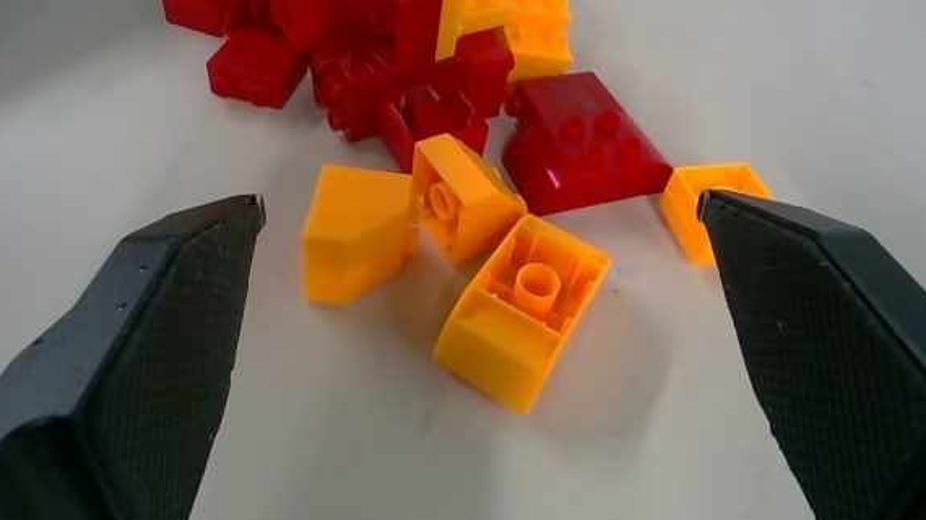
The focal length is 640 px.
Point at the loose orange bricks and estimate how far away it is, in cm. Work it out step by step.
Location: (520, 311)
Edges: (476, 387), (564, 231)
Size in pixels = √((564 - 476)² + (387 - 231)²) = 179 px
True size ≈ 5.3 cm
Distance = focal length · true size / size in pixels = 640 · 5.3 / 179 = 18.9 cm
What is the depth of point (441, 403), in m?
0.172
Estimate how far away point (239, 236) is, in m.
0.091
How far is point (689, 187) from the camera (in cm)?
21.7
